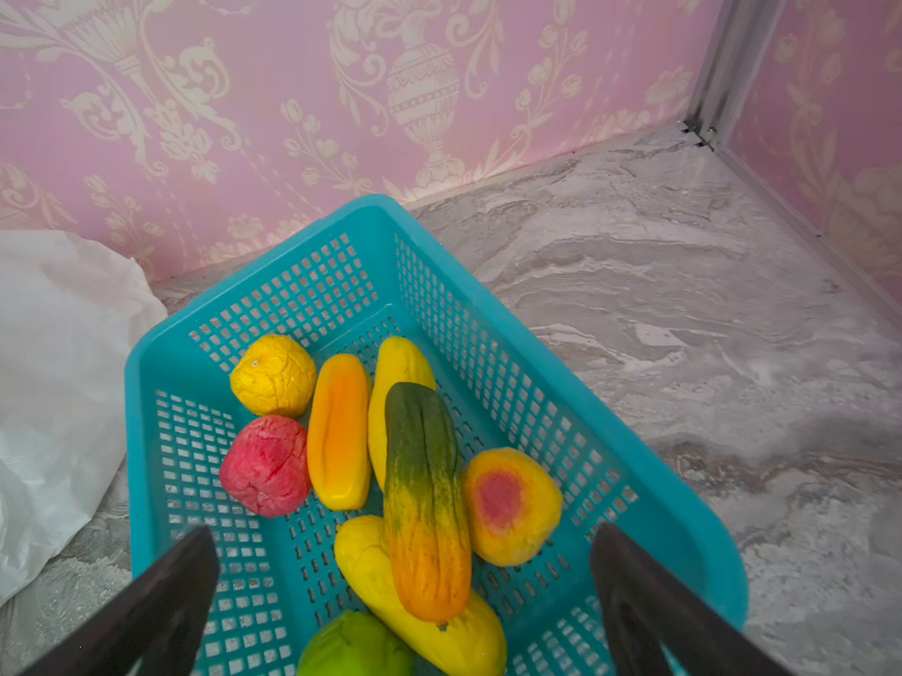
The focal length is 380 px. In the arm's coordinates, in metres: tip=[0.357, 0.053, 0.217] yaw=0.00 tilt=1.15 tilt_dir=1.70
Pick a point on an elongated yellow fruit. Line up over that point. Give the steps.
Elongated yellow fruit: pixel (339, 468)
Where the gripper would land: (478, 611)
Gap right in the picture ~ -0.092 m
Gap up in the picture ~ 0.084 m
Picture right, in the arm's axes = (cos(yaw), sin(yaw)) = (cos(0.00), sin(0.00)) = (1.000, 0.000)
Picture up, in the arm's axes = (-sin(yaw), cos(yaw)) = (0.000, 1.000)
Move = gap right * picture right + gap up * picture up = -0.092 * (1.000, 0.000) + 0.084 * (0.000, 1.000) = (-0.092, 0.084) m
Goal = tip + move = (0.357, 0.053) + (-0.092, 0.084) = (0.265, 0.137) m
Distance to move = sqrt((-0.092)**2 + 0.084**2) = 0.125 m
Lined up before the move (within 0.02 m)? 0.125 >= 0.02, so no
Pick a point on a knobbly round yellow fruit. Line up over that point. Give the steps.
Knobbly round yellow fruit: pixel (275, 374)
Where the gripper would land: (478, 611)
Gap right in the picture ~ -0.156 m
Gap up in the picture ~ 0.163 m
Picture right, in the arm's axes = (cos(yaw), sin(yaw)) = (cos(0.00), sin(0.00)) = (1.000, 0.000)
Picture up, in the arm's axes = (-sin(yaw), cos(yaw)) = (0.000, 1.000)
Move = gap right * picture right + gap up * picture up = -0.156 * (1.000, 0.000) + 0.163 * (0.000, 1.000) = (-0.156, 0.163) m
Goal = tip + move = (0.357, 0.053) + (-0.156, 0.163) = (0.201, 0.216) m
Distance to move = sqrt((-0.156)**2 + 0.163**2) = 0.226 m
Lined up before the move (within 0.02 m)? 0.226 >= 0.02, so no
